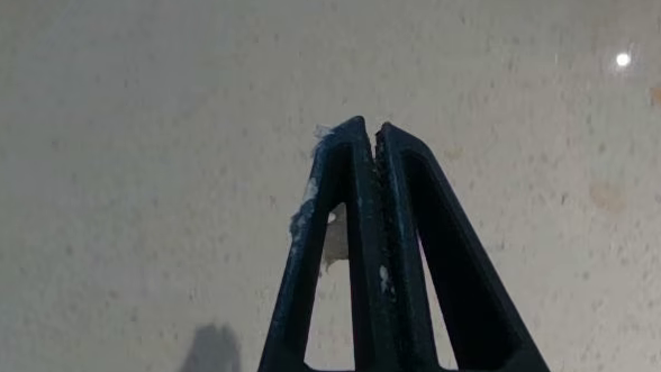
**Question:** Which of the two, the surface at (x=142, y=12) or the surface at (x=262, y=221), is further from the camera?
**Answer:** The surface at (x=142, y=12), it's more distant.

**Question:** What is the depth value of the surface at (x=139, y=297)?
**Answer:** 0.382 metres or so.

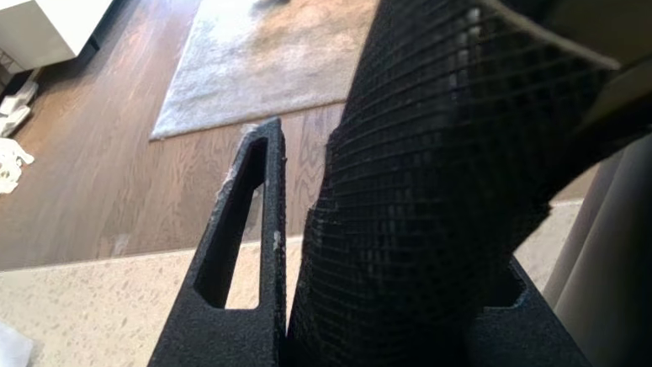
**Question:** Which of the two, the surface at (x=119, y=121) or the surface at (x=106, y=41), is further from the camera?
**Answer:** The surface at (x=106, y=41), it's more distant.

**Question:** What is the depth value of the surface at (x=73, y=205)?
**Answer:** 1.830 metres or so.

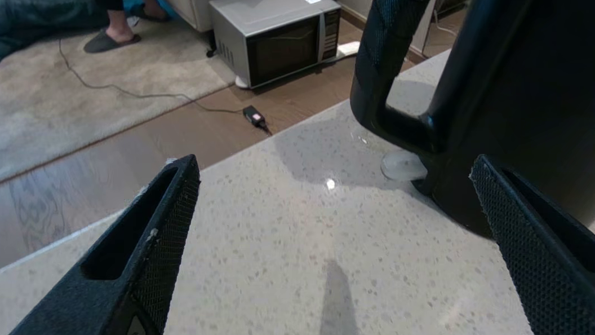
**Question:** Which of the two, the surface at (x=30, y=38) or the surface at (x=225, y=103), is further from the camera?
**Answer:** The surface at (x=30, y=38), it's more distant.

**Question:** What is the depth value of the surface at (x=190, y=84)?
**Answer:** 1.718 metres or so.

